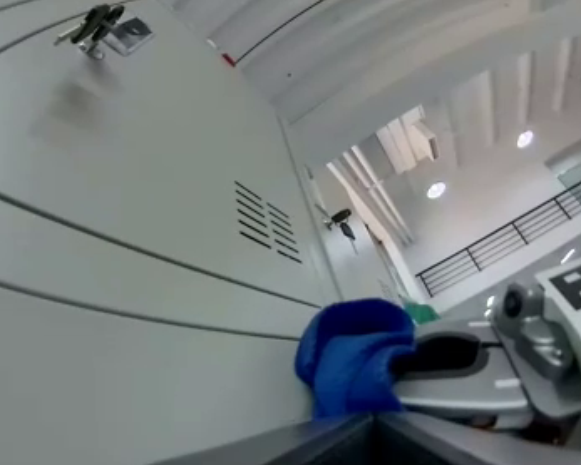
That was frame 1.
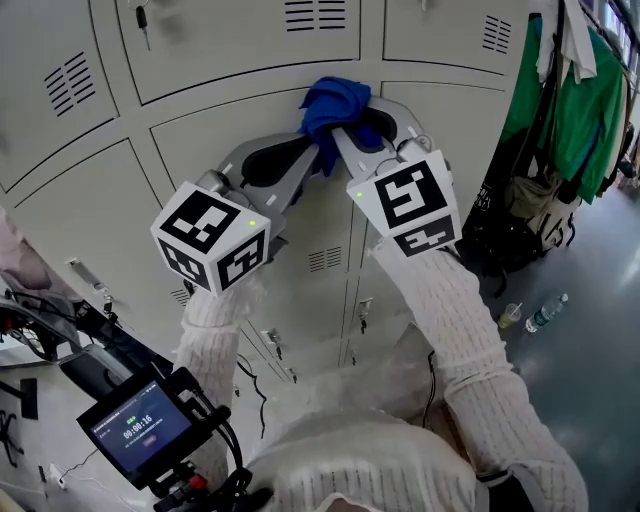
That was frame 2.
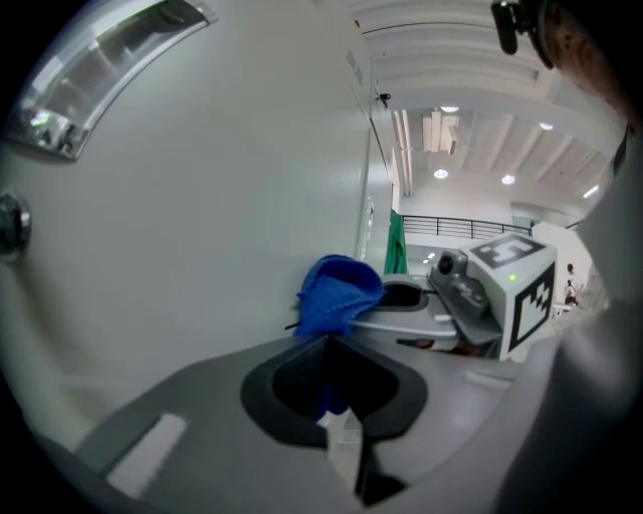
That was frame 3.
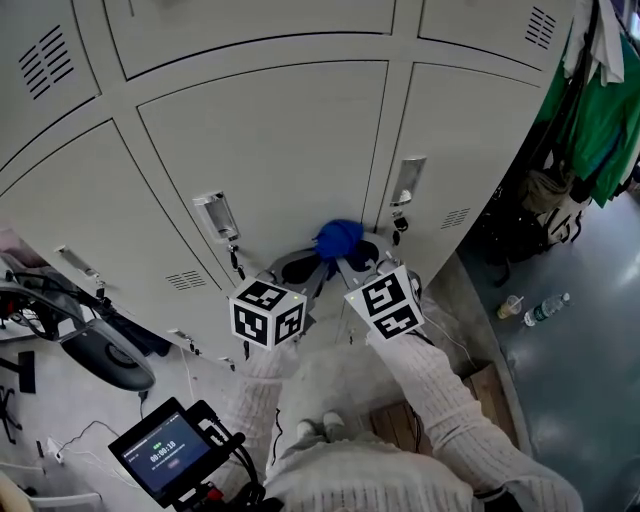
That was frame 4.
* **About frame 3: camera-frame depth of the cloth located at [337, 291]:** 10 centimeters
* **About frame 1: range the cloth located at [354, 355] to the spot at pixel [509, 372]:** 8 centimeters
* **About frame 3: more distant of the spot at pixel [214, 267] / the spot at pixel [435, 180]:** the spot at pixel [435, 180]
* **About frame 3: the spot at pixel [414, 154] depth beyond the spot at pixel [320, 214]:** 361 centimeters
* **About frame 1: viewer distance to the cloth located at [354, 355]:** 10 centimeters
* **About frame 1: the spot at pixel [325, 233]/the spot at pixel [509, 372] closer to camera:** the spot at pixel [509, 372]
